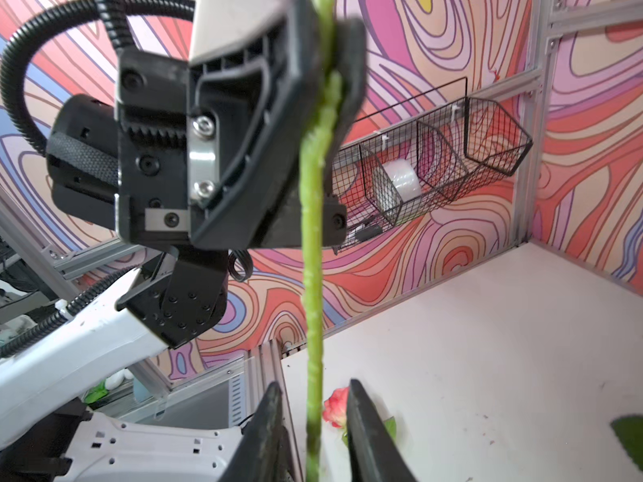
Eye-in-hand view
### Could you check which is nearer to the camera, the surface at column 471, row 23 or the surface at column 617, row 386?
the surface at column 617, row 386

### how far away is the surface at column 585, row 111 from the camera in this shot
56.0 centimetres

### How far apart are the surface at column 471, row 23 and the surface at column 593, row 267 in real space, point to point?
56.8 centimetres

